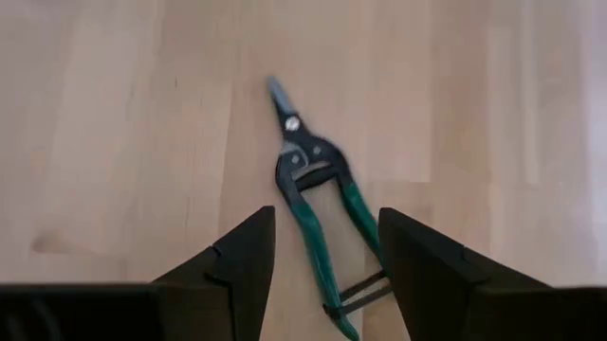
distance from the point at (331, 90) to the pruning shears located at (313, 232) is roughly 3.7 in
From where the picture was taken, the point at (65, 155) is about 6.7 in away.
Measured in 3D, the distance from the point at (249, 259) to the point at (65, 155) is 6.2 in.
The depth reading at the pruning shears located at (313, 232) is 7.4 in.
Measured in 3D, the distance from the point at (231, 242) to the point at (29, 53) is 7.4 in.
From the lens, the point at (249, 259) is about 2.8 in away.
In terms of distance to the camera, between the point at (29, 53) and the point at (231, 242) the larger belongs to the point at (29, 53).
